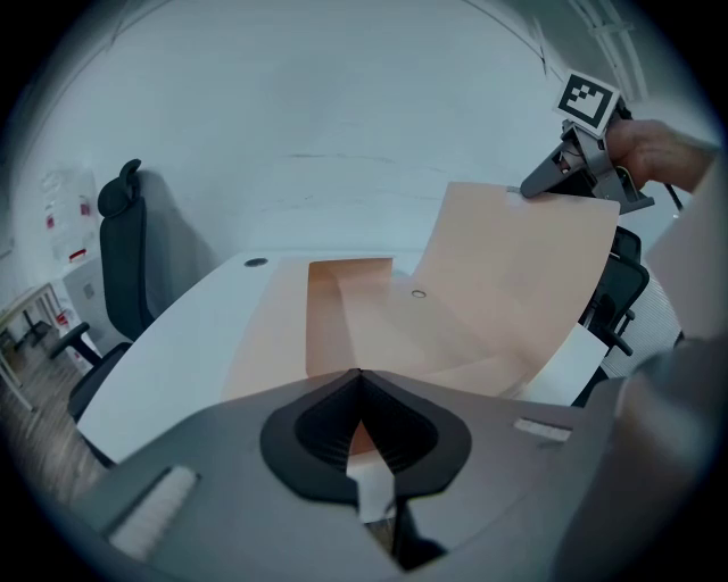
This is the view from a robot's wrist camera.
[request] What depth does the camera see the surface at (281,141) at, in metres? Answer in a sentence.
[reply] The range from the camera to the surface at (281,141) is 0.397 metres.
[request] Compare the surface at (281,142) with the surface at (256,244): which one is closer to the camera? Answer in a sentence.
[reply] Of the surface at (256,244) and the surface at (281,142), the one nearer the lens is the surface at (281,142).
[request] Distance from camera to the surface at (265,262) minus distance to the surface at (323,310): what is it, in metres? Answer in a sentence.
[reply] The depth of the surface at (265,262) exceeds that of the surface at (323,310) by 0.172 metres.
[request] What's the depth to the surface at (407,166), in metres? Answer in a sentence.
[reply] The surface at (407,166) appears at a camera distance of 0.496 metres.
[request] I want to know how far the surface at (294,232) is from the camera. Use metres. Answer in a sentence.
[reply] The estimated depth of the surface at (294,232) from the camera is 0.538 metres.
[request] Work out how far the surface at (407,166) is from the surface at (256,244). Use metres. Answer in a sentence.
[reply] The estimated distance from the surface at (256,244) to the surface at (407,166) is 0.581 metres.
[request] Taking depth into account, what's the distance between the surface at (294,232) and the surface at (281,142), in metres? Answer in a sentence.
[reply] The straight-line distance between the surface at (294,232) and the surface at (281,142) is 0.292 metres.
